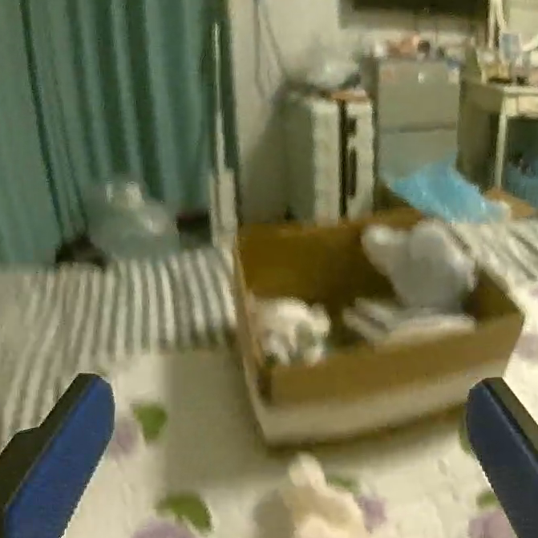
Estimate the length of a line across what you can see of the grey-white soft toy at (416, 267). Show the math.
True size ≈ 6.9 cm
Edge pixels: (392, 286), (455, 239)
Size in pixels = √((455 - 392)² + (286 - 239)²) = 79 px
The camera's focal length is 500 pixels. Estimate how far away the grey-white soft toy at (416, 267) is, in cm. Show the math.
Distance = focal length × true size / size in pixels = 500 × 6.9 / 79 = 43.7 cm
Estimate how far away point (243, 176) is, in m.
2.293
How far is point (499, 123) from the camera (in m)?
1.987
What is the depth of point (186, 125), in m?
2.193
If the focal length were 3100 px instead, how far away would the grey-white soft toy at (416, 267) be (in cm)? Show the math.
Distance = focal length × true size / size in pixels = 3100 × 6.9 / 79 = 270.8 cm
